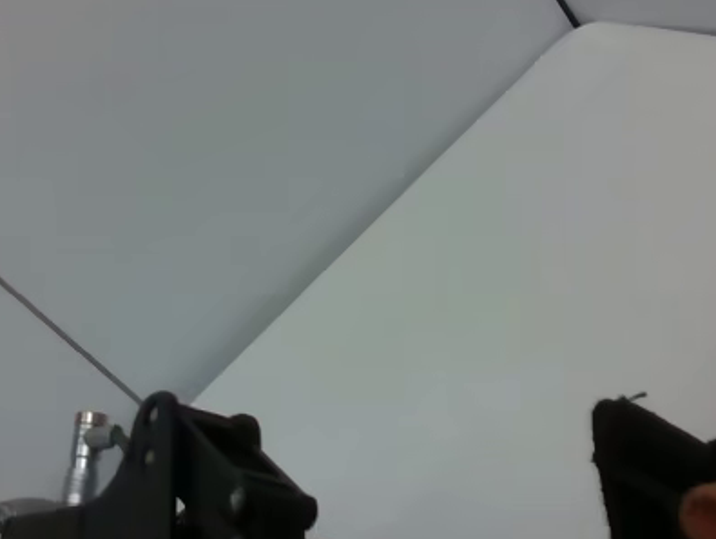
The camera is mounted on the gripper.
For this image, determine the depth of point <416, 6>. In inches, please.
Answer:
Approximately 29.9 inches.
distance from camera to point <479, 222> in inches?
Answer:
Approximately 27.6 inches.
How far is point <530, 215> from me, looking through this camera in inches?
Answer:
Approximately 26.5 inches.
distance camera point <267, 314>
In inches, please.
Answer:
Approximately 30.7 inches.
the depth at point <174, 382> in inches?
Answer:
Approximately 30.0 inches.
